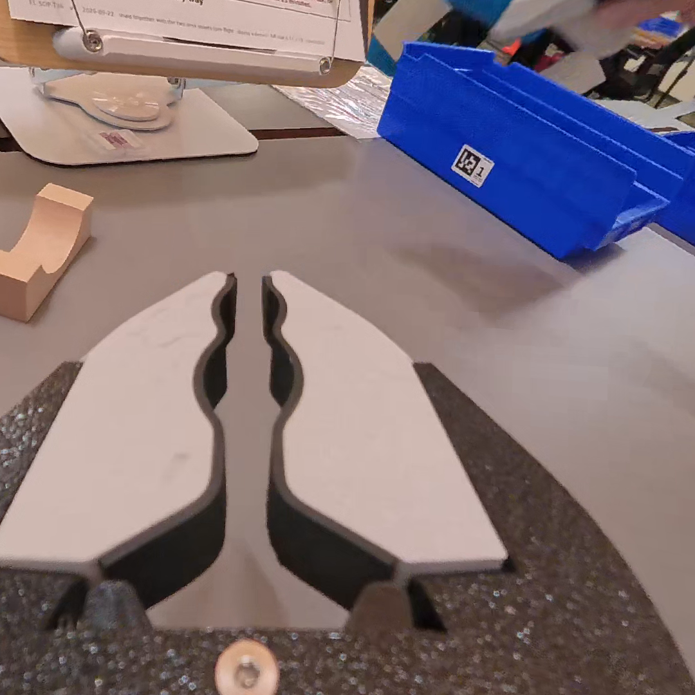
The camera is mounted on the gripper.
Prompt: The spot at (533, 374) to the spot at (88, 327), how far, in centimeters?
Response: 30.6 centimeters or so.

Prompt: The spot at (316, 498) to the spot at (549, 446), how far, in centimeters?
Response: 31.2 centimeters or so.

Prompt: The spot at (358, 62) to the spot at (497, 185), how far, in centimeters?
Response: 21.2 centimeters or so.

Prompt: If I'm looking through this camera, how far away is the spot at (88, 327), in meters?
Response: Depth: 0.263 meters.

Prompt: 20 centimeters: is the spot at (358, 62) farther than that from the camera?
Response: Yes

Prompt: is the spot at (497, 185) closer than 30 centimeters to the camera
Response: No

